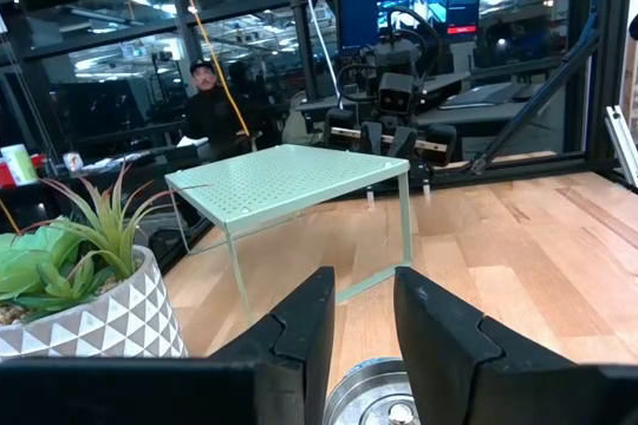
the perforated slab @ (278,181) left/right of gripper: left
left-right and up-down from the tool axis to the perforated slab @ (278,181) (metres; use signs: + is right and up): (-0.069, -0.058)
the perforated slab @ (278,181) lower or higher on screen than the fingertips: higher
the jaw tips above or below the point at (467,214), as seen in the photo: below
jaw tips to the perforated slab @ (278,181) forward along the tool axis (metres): 0.339
